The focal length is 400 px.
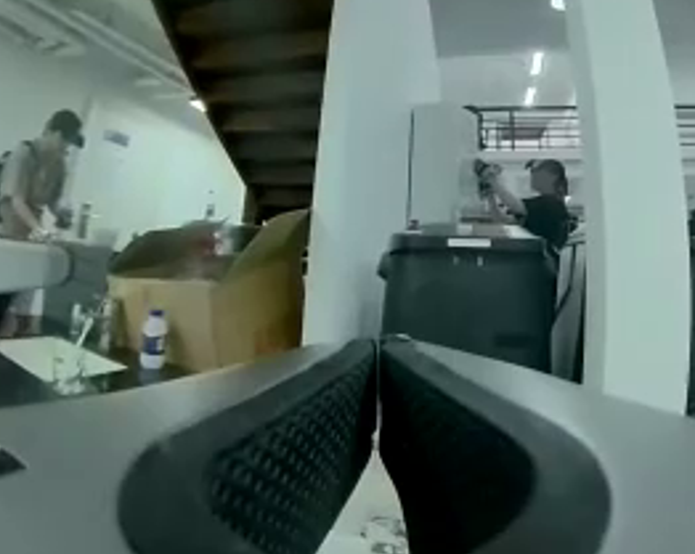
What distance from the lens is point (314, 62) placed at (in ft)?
6.939

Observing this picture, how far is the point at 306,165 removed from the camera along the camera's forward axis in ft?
9.076

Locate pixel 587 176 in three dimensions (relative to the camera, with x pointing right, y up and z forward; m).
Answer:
(0.667, 0.244, 0.977)

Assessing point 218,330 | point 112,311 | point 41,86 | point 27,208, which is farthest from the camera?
point 41,86

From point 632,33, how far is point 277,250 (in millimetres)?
1272

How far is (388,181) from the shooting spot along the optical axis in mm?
1911

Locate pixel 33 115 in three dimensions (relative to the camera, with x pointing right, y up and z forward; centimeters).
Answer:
(-240.3, 101.4, 245.8)

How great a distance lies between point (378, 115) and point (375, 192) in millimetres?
342

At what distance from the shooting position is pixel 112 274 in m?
1.348

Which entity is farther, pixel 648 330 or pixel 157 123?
pixel 157 123

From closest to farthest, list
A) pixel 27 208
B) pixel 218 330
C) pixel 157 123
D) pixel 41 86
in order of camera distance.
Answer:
pixel 218 330 < pixel 27 208 < pixel 41 86 < pixel 157 123

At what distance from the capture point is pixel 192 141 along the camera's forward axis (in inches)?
158.61

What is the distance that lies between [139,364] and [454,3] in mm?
6108

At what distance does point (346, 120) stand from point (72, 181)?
2.804 meters

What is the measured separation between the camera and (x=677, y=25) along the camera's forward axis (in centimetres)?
441.2

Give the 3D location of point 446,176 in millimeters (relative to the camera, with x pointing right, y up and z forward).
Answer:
(589, 575, 2272)

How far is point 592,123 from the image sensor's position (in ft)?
2.848

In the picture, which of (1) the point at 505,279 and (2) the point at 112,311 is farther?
(2) the point at 112,311

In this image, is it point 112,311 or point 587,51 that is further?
point 112,311

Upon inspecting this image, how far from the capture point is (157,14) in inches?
76.40

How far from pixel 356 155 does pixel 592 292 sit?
90.0 cm

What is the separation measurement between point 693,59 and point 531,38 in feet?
10.727

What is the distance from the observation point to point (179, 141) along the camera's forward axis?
3.911 meters
